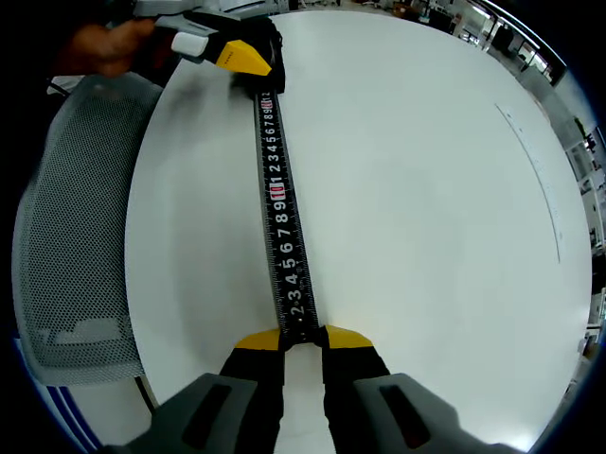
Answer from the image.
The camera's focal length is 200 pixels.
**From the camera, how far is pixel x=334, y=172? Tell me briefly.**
Approximately 15.1cm.

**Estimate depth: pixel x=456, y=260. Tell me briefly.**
Estimated at 12.9cm.

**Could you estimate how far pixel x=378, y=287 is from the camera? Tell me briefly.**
Depth: 13.0cm.

